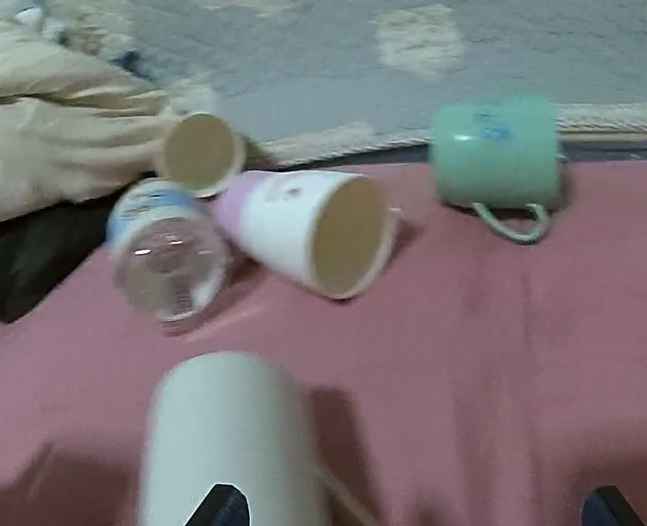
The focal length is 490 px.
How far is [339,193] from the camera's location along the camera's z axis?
0.28 meters

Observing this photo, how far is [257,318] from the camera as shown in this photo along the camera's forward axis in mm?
319

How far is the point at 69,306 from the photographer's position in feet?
1.32

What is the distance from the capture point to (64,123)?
0.43 metres

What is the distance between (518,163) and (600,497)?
26.5 cm

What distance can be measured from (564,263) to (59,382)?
0.38m

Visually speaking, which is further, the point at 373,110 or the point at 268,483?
the point at 373,110

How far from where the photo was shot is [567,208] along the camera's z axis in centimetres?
33.9

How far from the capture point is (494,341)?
0.27 meters

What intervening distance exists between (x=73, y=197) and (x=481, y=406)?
1.417ft

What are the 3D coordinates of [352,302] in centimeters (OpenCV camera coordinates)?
(1.9, 2.5, 31.1)

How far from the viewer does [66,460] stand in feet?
0.88

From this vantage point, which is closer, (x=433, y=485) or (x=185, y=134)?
(x=433, y=485)

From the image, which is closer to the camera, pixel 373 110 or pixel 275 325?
pixel 275 325

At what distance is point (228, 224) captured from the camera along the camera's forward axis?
33.4cm

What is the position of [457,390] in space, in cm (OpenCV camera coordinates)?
(7.3, 6.9, 24.9)

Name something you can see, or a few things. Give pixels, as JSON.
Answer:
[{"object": "plain white mug", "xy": [237, 482]}]

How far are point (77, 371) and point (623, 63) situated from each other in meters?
0.56
